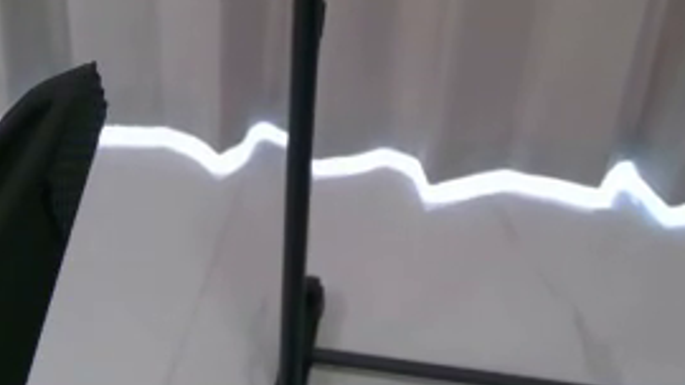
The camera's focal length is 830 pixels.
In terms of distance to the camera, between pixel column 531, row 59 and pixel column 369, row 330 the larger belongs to pixel column 531, row 59.
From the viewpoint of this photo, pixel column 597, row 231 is 1.3 m away.
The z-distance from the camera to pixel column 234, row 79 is 1.3 m.
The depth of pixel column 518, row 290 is 1.2 m.
